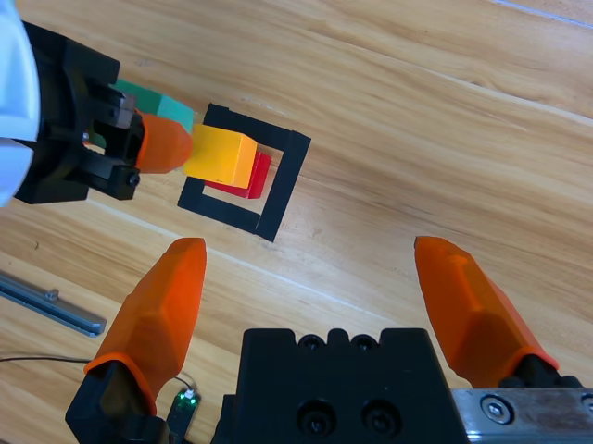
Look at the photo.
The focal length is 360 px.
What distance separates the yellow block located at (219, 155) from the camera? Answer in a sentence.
The distance from the camera to the yellow block located at (219, 155) is 261 millimetres.

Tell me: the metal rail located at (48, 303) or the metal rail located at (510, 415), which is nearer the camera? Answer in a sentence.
Out of the metal rail located at (48, 303) and the metal rail located at (510, 415), closest to the camera is the metal rail located at (510, 415).

